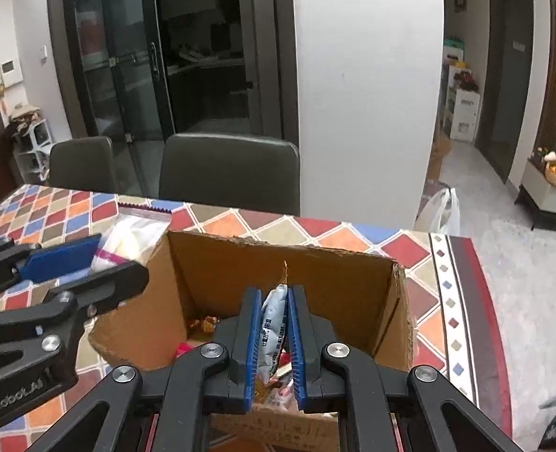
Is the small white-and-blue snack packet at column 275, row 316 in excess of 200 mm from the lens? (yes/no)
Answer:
no
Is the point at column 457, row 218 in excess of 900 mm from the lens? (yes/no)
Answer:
yes
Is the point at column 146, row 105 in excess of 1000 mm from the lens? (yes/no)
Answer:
yes
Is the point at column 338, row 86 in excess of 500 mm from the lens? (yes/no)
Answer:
yes
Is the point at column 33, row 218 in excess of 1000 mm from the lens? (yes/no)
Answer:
no
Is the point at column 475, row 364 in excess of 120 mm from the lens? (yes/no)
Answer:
yes
